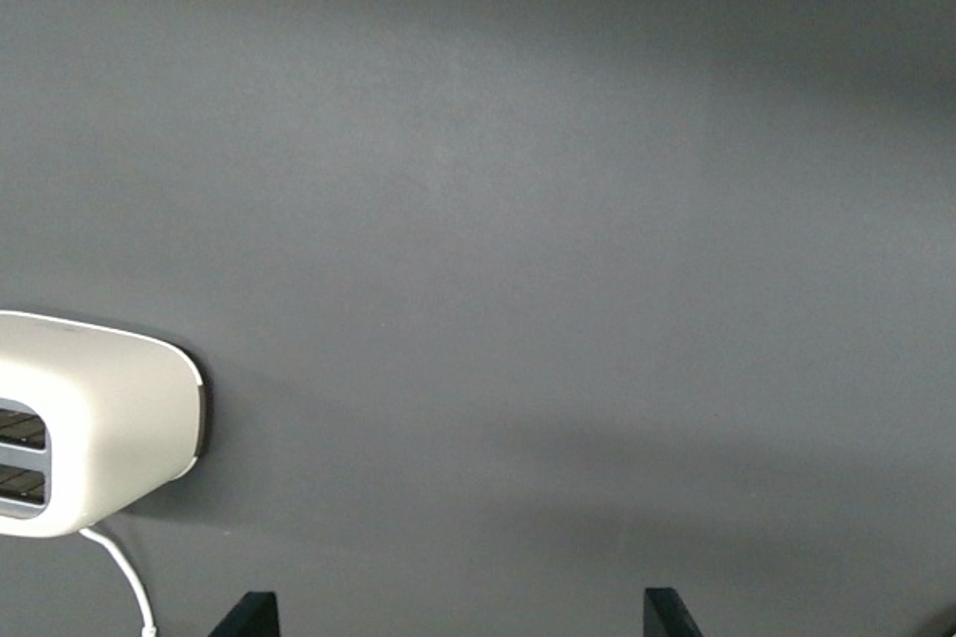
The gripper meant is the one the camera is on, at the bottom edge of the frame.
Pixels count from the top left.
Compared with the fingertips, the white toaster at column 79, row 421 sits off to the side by 28.3 cm left.
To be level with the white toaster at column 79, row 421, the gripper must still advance 26.6 cm.
